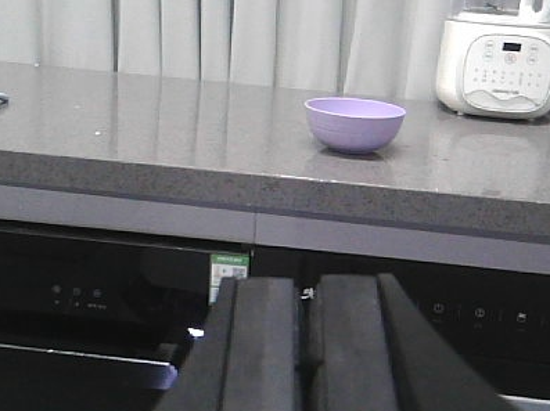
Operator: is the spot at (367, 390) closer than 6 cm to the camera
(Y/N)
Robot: N
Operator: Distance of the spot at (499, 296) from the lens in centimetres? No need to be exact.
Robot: 79 cm.
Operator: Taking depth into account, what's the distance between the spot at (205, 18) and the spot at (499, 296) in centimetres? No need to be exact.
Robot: It comes to 83 cm.
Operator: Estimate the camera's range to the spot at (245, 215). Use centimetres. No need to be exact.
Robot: Roughly 79 cm.
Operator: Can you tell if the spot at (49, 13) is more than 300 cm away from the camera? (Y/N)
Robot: N
